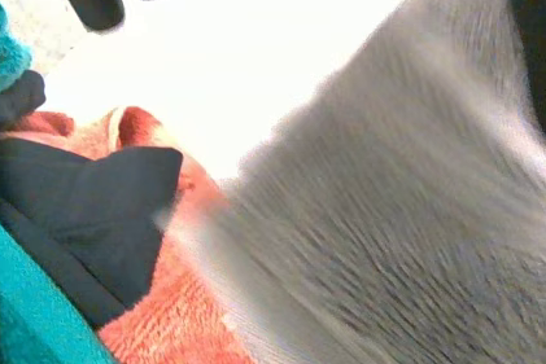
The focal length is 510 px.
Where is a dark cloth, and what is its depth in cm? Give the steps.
Location: (79, 213)
Edge pixels: (25, 249), (134, 148)
Size in pixels = √((134 - 25)² + (249 - 148)²) = 149 px
Physical size ≈ 5.8 cm
Depth = focal length · physical size / size in pixels = 510 · 5.8 / 149 = 19.9 cm
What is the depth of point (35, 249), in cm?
18.9
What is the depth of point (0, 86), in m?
0.261
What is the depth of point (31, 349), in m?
0.164
